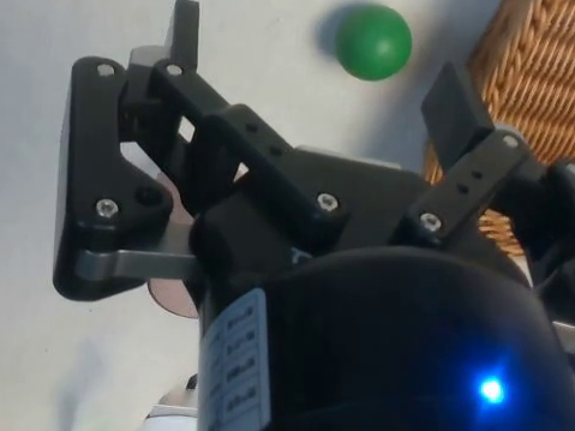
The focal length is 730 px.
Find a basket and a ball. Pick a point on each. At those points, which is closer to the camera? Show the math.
Basket: at (556, 88), depth: about 46.2 cm
Ball: at (373, 41), depth: about 40.9 cm
Comparison: 40.9 < 46.2
Answer: ball
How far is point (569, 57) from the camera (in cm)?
44.7
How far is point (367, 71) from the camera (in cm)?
41.9
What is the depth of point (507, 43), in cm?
38.4
